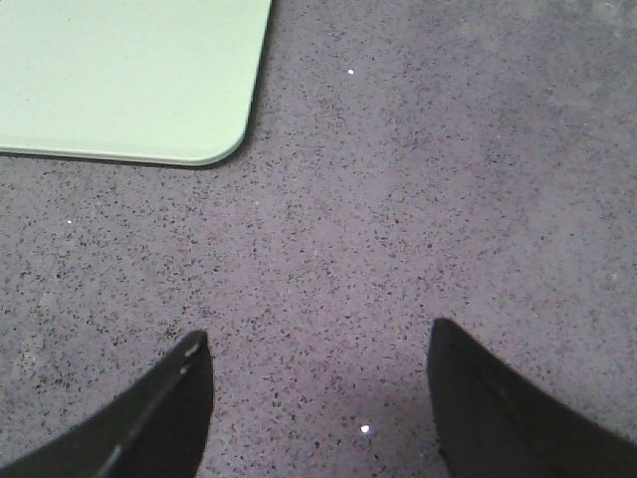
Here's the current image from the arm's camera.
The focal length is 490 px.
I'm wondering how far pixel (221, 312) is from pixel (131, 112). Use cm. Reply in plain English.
Roughly 17.8 cm.

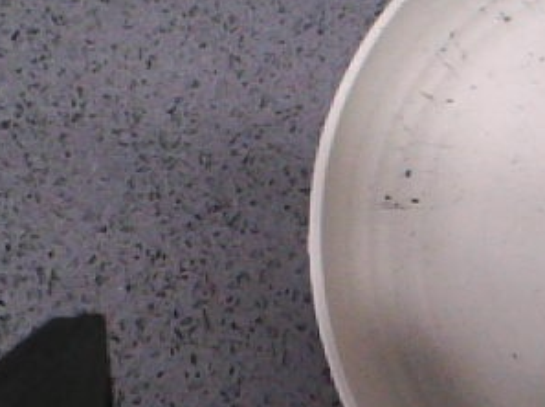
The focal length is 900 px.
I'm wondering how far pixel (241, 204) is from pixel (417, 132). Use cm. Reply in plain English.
Roughly 5.3 cm.

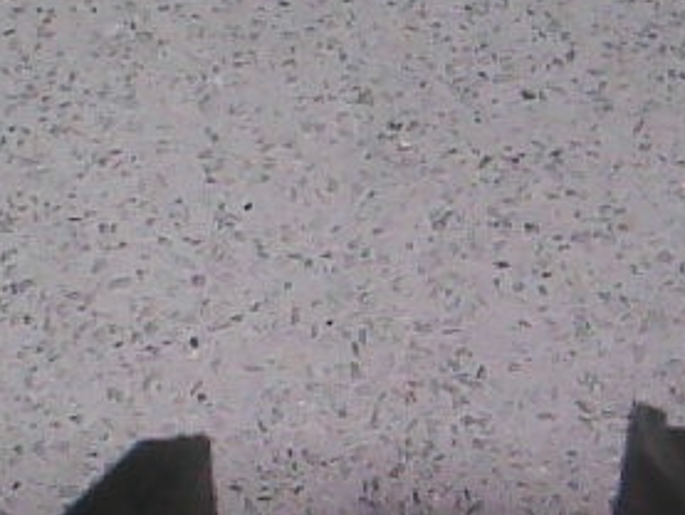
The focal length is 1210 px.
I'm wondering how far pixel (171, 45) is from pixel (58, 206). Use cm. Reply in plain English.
Roughly 4.6 cm.

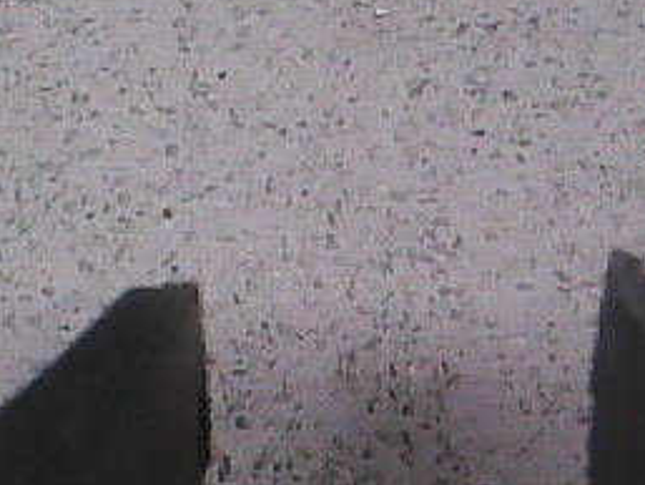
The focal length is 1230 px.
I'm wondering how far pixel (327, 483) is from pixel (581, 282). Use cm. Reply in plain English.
Roughly 6.2 cm.

